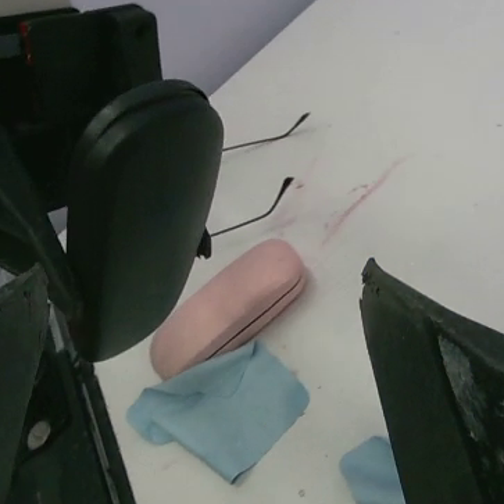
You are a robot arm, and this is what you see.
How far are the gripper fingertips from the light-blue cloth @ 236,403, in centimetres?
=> 30.5
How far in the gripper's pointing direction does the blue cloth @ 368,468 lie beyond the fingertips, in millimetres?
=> 13
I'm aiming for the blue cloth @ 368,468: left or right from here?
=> right
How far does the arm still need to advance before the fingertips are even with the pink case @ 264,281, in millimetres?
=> 164
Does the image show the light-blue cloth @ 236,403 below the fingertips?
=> yes
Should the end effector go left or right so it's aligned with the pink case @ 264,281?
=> right
